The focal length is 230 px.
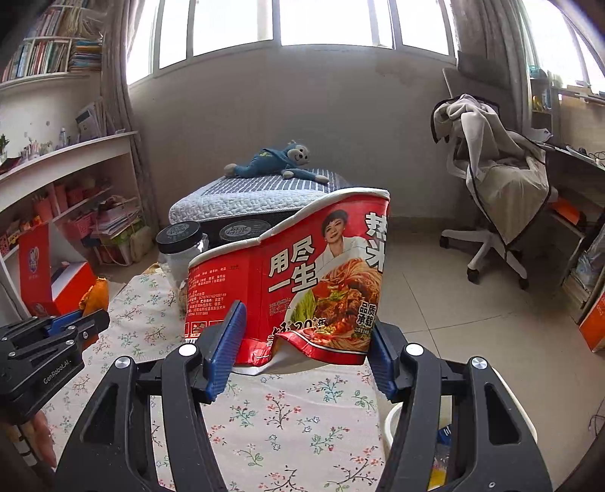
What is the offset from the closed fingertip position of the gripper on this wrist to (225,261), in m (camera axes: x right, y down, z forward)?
(-0.051, -0.028, 0.017)

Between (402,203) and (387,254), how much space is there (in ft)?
1.200

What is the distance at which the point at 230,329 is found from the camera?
89 mm

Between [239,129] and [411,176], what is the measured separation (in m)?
0.970

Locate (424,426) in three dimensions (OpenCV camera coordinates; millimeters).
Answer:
(31, 45, 40)

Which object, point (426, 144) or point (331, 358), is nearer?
point (331, 358)

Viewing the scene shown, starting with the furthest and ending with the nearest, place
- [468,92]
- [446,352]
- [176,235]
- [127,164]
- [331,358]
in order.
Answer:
[127,164], [468,92], [446,352], [176,235], [331,358]

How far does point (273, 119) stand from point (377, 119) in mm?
534

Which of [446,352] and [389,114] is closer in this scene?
[446,352]

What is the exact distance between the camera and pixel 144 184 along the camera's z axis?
1.168 metres

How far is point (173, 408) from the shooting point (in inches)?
1.76

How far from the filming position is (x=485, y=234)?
0.928m

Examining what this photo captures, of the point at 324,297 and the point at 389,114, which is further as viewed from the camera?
the point at 389,114

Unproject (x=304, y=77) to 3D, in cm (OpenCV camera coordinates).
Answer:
(0.7, -85.4, 94.4)

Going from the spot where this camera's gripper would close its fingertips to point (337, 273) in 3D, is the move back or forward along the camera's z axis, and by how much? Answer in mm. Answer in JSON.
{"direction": "back", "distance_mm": 32}

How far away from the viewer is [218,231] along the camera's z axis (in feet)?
2.247

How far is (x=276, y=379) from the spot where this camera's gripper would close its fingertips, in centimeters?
23.9

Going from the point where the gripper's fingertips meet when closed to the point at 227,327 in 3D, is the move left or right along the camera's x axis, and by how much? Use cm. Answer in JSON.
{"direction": "left", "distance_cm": 3.2}

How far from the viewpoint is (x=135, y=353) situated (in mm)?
320

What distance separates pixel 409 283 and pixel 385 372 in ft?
3.014

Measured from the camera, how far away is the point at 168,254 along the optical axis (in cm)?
36.1

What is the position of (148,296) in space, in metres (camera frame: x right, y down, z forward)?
(-0.371, 0.116, 0.462)

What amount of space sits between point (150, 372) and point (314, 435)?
260mm

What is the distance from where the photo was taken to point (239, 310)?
0.103 m

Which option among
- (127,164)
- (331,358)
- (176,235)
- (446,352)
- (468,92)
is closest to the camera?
(331,358)

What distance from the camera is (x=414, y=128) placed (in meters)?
1.033

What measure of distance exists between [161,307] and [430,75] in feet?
5.023
